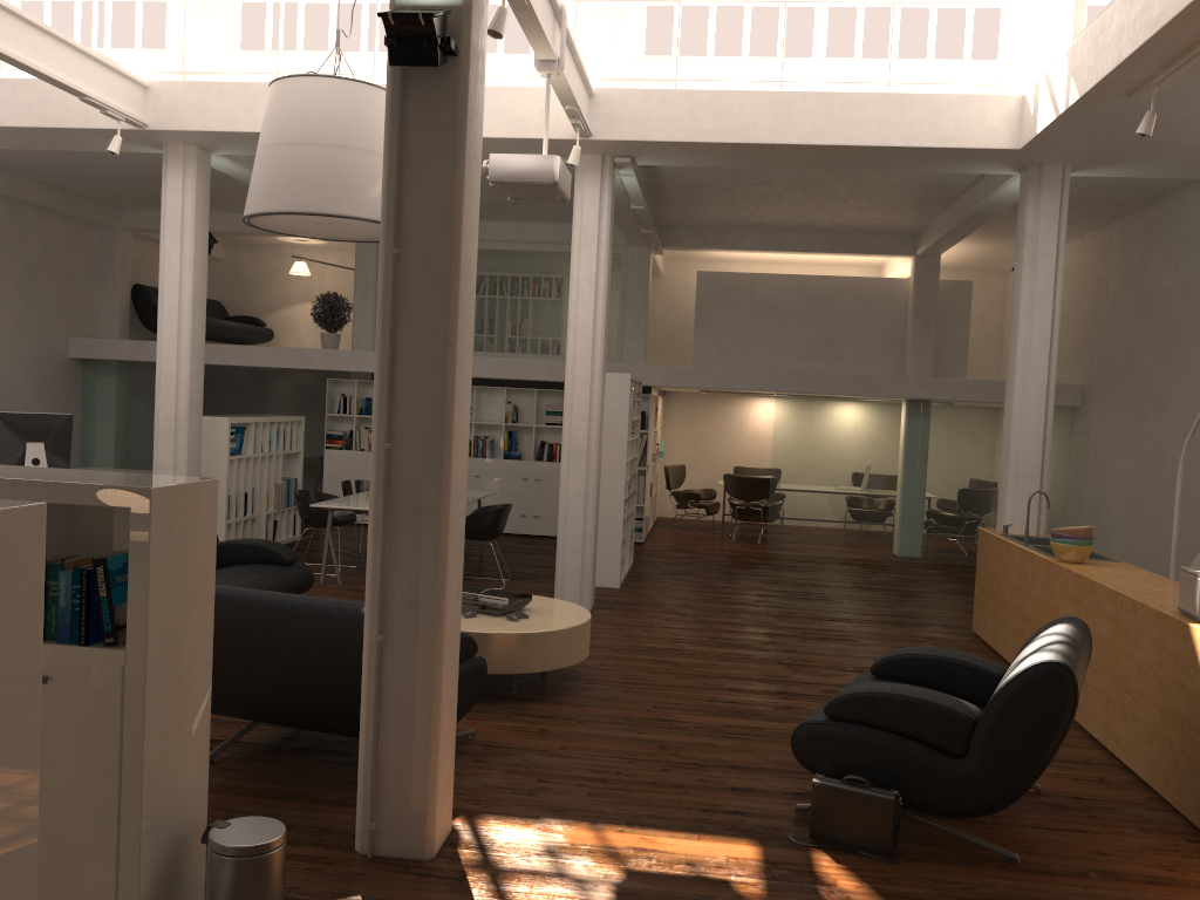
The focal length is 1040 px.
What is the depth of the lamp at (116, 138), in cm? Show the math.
Endpoints: (120, 121), (108, 151)
Physical size ≈ 32.7 cm
Size in pixels = √((120 - 108)² + (151 - 121)²) = 32 px
Depth = focal length · physical size / size in pixels = 1040 · 32.7 / 32 = 1062.8 cm
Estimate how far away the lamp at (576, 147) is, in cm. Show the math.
Endpoints: (579, 130), (568, 164)
Physical size ≈ 34.8 cm
Size in pixels = √((579 - 568)² + (164 - 130)²) = 36 px
Depth = focal length · physical size / size in pixels = 1040 · 34.8 / 36 = 1005.3 cm
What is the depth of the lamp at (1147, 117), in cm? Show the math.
Endpoints: (1156, 88), (1140, 136)
Physical size ≈ 39.1 cm
Size in pixels = √((1156 - 1140)² + (136 - 88)²) = 51 px
Depth = focal length · physical size / size in pixels = 1040 · 39.1 / 51 = 797.3 cm
